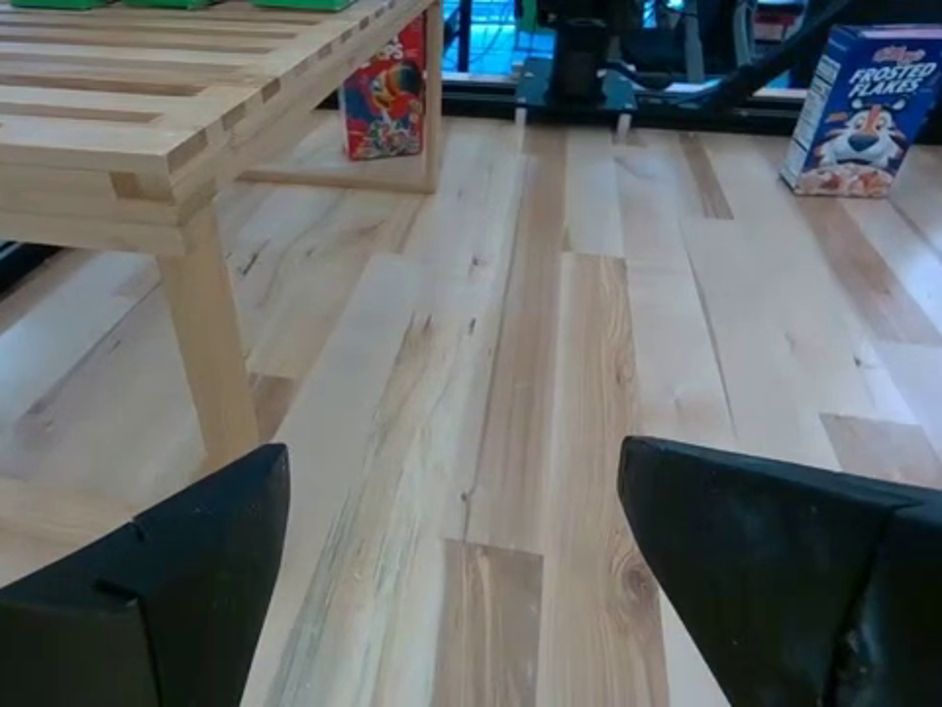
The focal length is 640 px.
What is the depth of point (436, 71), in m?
0.496
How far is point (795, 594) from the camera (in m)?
0.065
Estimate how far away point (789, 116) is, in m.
0.648
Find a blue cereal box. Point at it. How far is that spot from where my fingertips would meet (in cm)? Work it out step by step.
Where the fingertips would meet: at (453, 471), depth ≈ 11.0 cm
Blue cereal box: at (884, 71), depth ≈ 47.4 cm
Forward = object depth - fingertip depth = 47.4 - 11.0 = 36.4 cm
Right of the fingertips ≈ 36.0 cm
Down from the fingertips ≈ -23.7 cm
Distance = sqrt(forward^2 + right^2 + down^2) = sqrt(36.4^2 + 36.0^2 + (-23.7)^2) = 56.4 cm
